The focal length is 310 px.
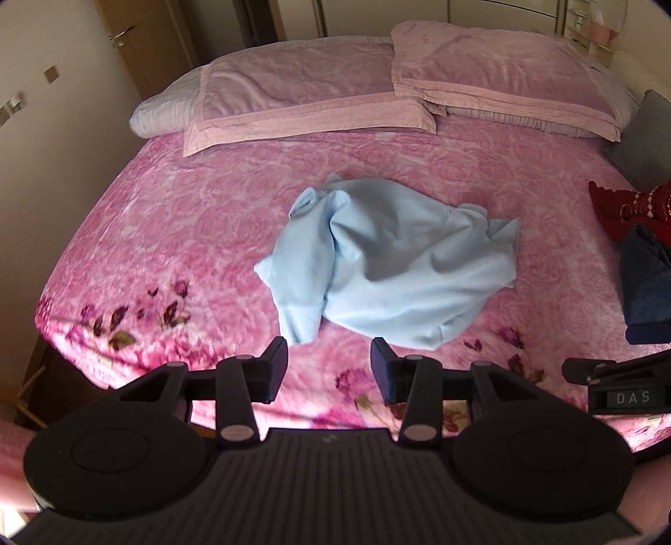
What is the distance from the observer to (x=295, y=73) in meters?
0.795

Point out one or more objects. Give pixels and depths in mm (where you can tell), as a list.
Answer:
- crumpled light blue garment (399,268)
- pink floral bedspread (188,234): 681 mm
- red knitted garment (629,206)

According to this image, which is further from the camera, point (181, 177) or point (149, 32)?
point (149, 32)

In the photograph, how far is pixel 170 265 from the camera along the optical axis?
62.8 cm

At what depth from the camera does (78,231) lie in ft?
2.476

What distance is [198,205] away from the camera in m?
0.744

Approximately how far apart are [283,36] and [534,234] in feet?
7.220

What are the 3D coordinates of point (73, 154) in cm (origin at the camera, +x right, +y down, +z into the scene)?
(-148.7, -65.8, 127.5)

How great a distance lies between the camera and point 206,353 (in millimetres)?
497

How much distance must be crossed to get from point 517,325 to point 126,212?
99.9cm

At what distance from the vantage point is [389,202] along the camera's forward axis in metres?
0.639

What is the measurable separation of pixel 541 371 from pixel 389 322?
26.9 cm

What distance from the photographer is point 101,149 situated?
4.857ft

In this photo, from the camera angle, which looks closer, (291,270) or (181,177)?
(291,270)

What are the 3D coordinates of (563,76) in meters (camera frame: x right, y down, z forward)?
(0.707, -0.574, 0.601)

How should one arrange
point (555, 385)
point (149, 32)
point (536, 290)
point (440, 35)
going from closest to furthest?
point (555, 385) → point (536, 290) → point (440, 35) → point (149, 32)

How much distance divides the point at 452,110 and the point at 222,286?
79.2 centimetres

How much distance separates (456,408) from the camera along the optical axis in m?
0.386
